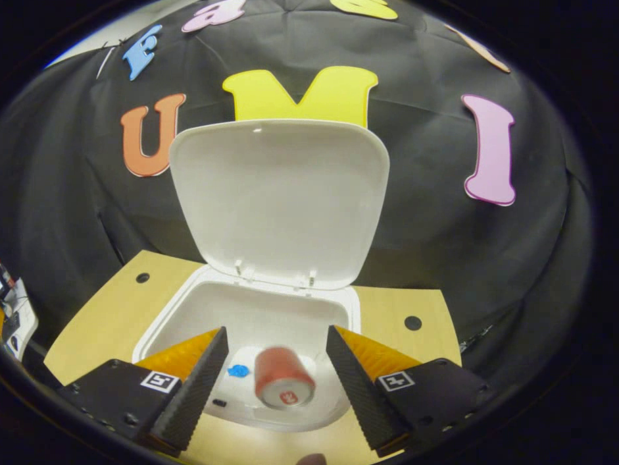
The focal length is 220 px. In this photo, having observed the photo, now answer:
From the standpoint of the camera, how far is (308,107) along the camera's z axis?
1.197ft

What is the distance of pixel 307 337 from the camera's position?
0.278 meters

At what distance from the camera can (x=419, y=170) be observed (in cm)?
38.3

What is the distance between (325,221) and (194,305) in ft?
0.610

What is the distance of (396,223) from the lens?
448 mm

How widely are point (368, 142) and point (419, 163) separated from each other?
0.330 meters

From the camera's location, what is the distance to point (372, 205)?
15.9 centimetres

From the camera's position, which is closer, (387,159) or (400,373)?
(400,373)

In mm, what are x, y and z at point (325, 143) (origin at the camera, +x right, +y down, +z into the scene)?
(13, -70, 134)

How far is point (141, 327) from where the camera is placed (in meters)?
0.358

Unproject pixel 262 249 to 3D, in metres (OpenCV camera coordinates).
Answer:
(-0.048, 0.020, 0.210)

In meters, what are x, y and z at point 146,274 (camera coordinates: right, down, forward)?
(-0.532, 0.156, 0.526)

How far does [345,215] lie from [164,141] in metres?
0.569

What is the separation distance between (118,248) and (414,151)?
3.867 ft

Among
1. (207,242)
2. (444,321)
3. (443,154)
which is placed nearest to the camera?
(207,242)

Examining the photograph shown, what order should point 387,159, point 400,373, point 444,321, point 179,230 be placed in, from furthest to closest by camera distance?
1. point 179,230
2. point 444,321
3. point 387,159
4. point 400,373

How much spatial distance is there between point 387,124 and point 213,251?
1.351 ft

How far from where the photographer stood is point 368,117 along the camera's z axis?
357mm

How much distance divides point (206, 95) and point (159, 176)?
0.303 m

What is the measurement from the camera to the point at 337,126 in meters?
0.125

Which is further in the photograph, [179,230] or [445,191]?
[179,230]

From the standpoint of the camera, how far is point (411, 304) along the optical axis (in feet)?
1.703
